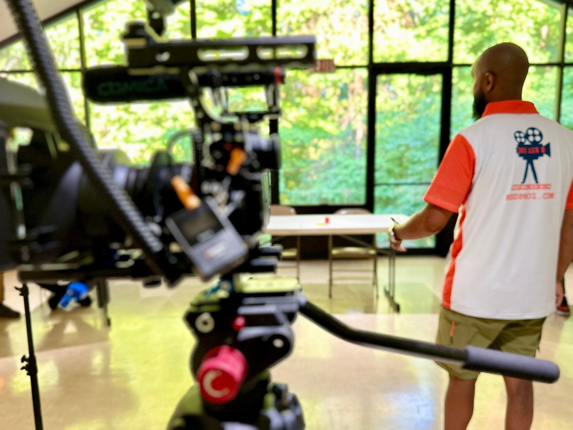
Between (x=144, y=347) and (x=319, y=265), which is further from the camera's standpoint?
(x=319, y=265)

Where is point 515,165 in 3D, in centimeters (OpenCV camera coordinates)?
(70, -15, 136)

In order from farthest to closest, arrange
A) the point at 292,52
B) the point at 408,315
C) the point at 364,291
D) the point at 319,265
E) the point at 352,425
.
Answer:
the point at 319,265 > the point at 364,291 > the point at 408,315 > the point at 352,425 > the point at 292,52

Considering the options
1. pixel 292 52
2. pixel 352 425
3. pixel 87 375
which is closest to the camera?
pixel 292 52

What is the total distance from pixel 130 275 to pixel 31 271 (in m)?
0.13

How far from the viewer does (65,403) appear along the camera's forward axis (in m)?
2.29

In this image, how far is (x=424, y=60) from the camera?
18.6ft

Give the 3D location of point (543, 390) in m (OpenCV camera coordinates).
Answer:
(1.39, 0.95, 2.35)

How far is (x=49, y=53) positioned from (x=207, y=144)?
0.21m

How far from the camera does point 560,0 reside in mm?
5591

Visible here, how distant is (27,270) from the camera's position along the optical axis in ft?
2.02

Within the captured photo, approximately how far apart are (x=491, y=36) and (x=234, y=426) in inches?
245

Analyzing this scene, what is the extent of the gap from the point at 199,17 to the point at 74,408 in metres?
4.95

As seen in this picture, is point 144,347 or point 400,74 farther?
point 400,74

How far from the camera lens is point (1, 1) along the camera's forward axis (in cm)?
460

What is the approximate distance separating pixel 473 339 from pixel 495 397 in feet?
3.63

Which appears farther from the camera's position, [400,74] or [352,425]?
[400,74]

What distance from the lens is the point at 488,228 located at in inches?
55.6

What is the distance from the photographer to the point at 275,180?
5501mm

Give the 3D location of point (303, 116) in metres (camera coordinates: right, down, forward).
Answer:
(0.21, -1.25, 5.76)

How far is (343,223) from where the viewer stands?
3.80 m

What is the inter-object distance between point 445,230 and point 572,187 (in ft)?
14.3

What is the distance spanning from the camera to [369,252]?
161 inches
